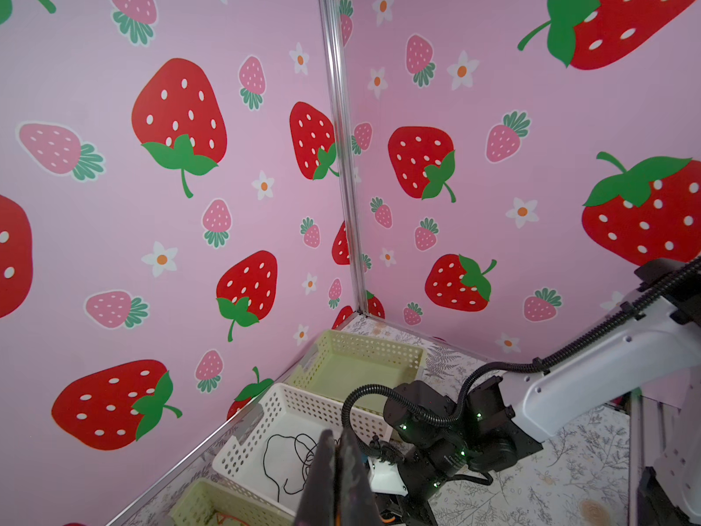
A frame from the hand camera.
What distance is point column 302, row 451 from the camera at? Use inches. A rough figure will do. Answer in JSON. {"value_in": 24}
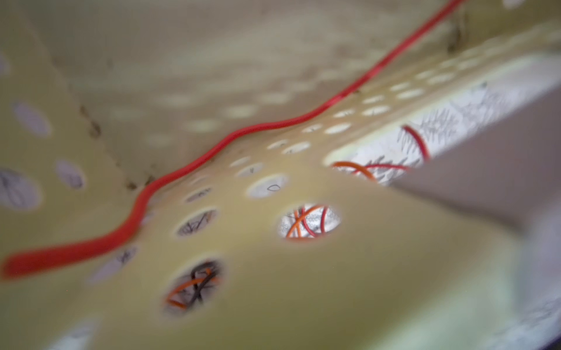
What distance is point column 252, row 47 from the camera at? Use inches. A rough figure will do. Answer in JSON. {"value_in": 3}
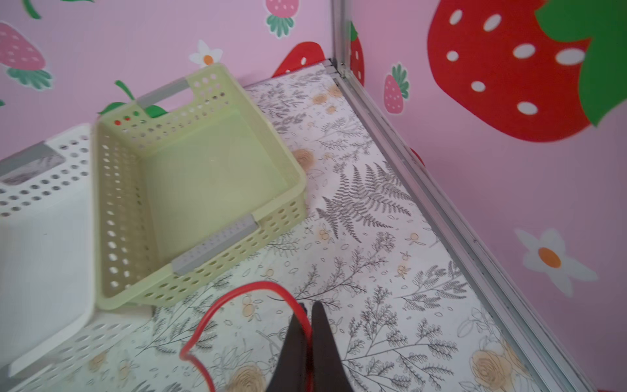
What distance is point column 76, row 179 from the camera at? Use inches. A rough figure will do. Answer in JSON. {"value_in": 14}
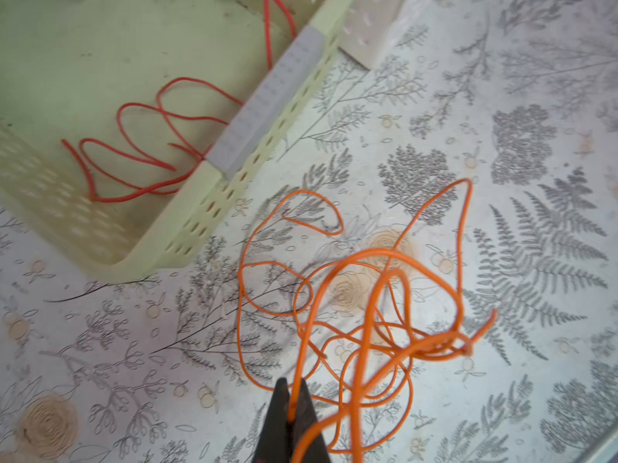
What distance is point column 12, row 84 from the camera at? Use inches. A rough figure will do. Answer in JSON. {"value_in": 7}
